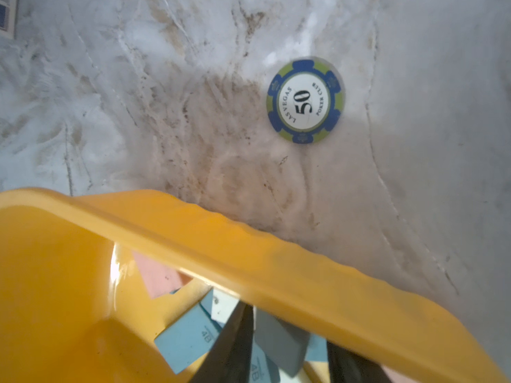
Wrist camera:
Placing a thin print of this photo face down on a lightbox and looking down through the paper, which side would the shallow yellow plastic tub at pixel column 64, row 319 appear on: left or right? Right.
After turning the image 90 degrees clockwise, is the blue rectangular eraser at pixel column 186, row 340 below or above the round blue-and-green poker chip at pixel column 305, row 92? Above.
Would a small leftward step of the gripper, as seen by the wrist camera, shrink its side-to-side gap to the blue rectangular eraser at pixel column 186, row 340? Yes.
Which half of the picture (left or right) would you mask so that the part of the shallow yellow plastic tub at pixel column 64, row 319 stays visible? Right.
